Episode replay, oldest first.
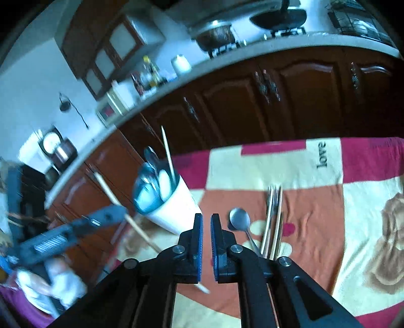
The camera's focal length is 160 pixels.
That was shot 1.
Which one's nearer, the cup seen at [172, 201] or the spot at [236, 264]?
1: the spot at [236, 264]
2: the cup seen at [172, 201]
1
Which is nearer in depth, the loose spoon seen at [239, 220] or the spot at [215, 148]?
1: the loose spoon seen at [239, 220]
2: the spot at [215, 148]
1
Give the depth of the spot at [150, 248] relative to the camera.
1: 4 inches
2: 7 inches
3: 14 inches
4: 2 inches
3
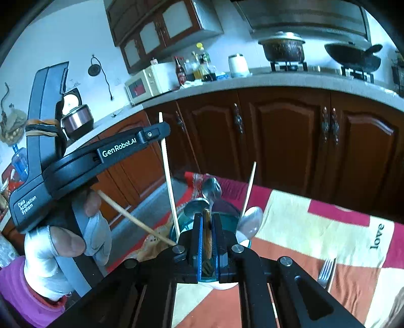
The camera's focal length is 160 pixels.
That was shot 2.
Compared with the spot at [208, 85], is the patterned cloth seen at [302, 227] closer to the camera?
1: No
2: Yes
2
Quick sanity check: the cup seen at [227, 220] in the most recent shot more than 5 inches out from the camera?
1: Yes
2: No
1
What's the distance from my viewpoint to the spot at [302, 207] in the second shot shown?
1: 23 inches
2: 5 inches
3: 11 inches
3
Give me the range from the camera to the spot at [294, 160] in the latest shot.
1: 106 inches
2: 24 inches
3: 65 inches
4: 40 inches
2
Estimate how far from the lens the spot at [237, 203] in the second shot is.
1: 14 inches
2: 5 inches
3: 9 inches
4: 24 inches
1
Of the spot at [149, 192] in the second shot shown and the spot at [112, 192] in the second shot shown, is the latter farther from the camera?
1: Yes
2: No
2
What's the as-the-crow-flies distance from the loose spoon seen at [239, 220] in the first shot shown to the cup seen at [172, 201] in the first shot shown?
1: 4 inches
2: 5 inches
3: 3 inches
2
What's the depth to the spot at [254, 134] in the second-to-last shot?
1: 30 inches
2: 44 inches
1
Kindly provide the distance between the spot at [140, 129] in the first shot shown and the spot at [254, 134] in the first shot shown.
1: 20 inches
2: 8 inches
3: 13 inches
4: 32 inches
4
